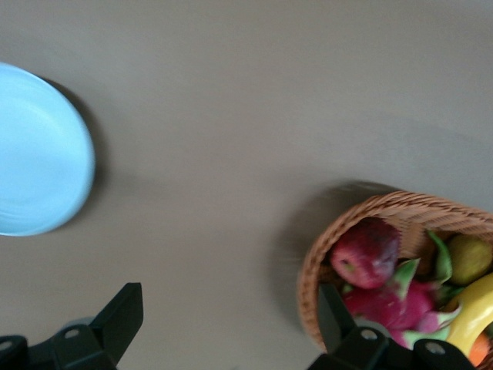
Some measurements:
Query: What is the depth value of the orange fruit at (479, 351)? (in mm)
Result: About 382 mm
Query: What is the depth value of the yellowish-green fruit at (470, 258)? (in mm)
Result: About 376 mm
Query: What is the depth value of the bright yellow banana? (in mm)
Result: About 355 mm
Query: What is the depth value of the dark red roundish apple? (in mm)
Result: About 333 mm
Query: What is the depth value of the brown matte tabletop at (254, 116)? (in mm)
Result: About 376 mm
Query: What is the depth value of the oval brown wicker basket? (in mm)
Result: About 342 mm
Query: Any idea how wide the dark red roundish apple is? (in mm)
Result: About 71 mm
Query: What distance is there between the dark red roundish apple at (363, 253) and the brown matte tabletop? (in mm)
Result: About 208 mm
